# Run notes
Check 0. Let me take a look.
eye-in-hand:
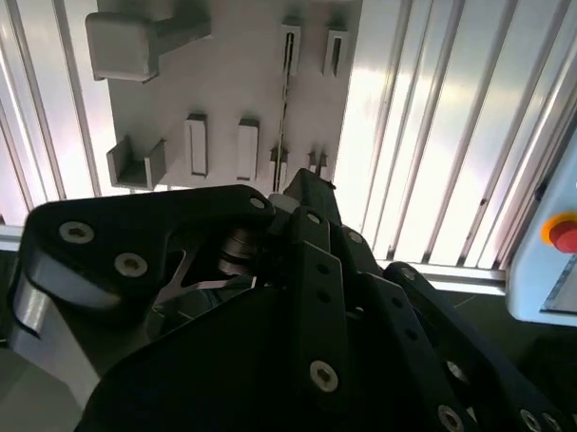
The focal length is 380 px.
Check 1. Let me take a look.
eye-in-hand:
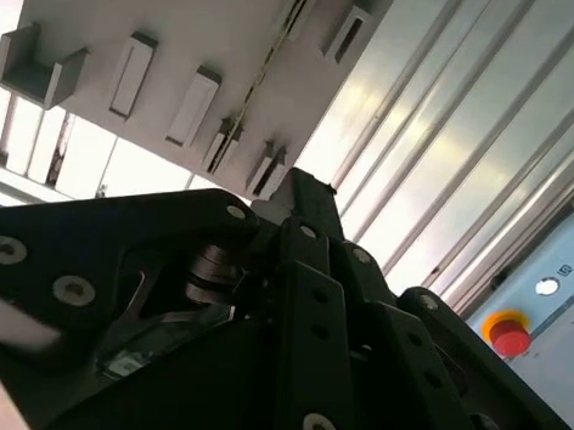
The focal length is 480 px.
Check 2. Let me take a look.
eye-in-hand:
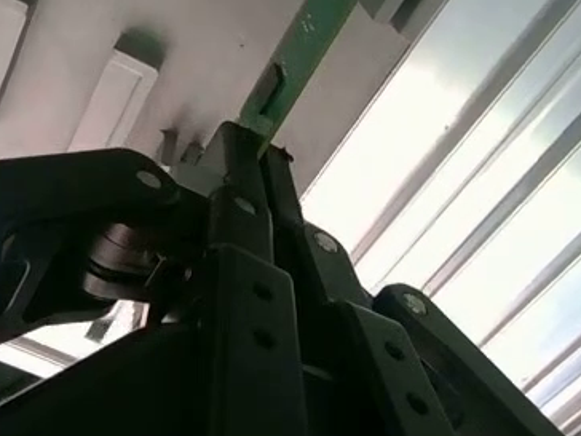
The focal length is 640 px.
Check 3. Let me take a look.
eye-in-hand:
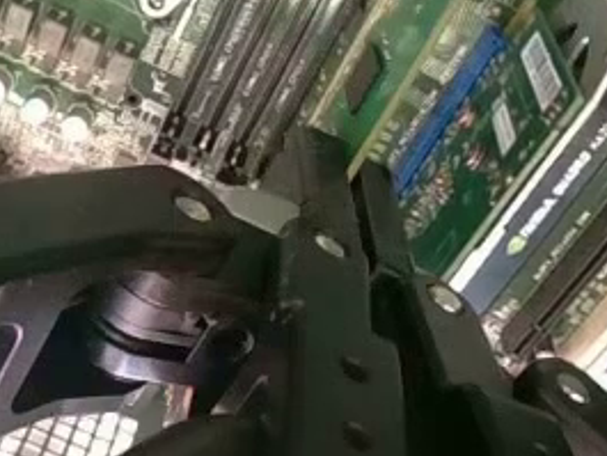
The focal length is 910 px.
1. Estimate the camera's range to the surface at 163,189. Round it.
approximately 12 cm
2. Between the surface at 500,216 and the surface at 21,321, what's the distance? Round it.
approximately 13 cm
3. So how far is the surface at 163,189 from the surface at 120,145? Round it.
approximately 16 cm
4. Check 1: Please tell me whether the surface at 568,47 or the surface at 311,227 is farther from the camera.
the surface at 568,47
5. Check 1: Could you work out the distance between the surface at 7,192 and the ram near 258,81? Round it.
approximately 23 cm
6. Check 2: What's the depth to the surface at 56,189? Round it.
approximately 10 cm
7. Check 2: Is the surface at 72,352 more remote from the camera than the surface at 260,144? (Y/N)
Y
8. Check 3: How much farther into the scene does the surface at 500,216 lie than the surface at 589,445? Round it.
approximately 8 cm
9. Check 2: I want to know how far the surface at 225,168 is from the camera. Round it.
approximately 14 cm
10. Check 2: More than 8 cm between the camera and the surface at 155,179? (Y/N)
Y
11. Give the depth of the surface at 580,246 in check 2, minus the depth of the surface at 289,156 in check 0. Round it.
-7 cm
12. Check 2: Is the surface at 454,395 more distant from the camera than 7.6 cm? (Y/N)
Y
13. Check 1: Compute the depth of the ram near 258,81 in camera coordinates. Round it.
approximately 32 cm
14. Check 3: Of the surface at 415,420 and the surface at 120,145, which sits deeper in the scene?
the surface at 120,145
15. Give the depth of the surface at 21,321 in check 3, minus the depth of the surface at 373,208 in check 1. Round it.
-29 cm
